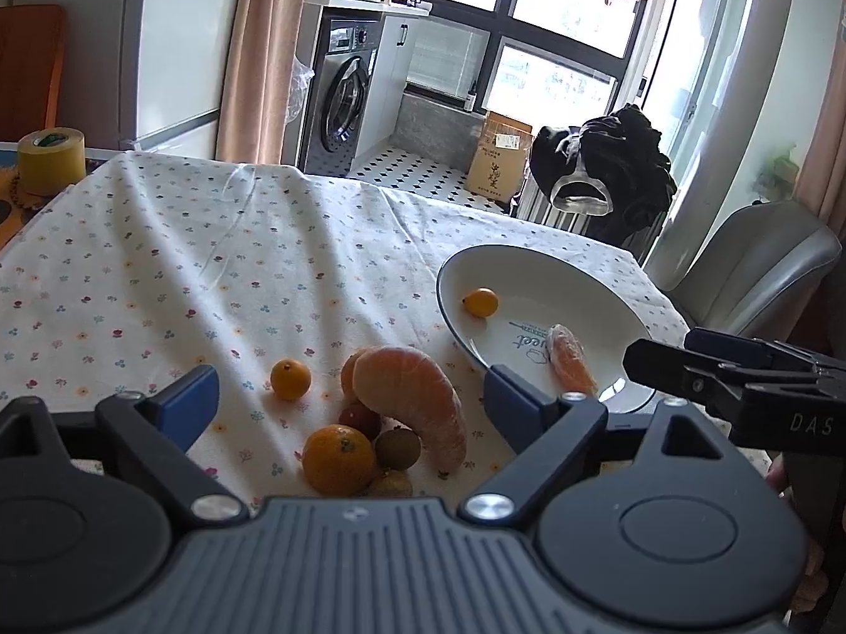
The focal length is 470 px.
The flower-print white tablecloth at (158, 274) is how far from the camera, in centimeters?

33.5 centimeters

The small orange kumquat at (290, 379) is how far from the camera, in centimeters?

27.3 centimeters

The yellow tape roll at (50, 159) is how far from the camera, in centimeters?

39.5 centimeters

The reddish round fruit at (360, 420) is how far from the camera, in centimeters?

25.2 centimeters

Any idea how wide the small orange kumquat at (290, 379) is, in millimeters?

25 millimeters

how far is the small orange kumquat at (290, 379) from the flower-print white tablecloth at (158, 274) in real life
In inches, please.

5.5 inches

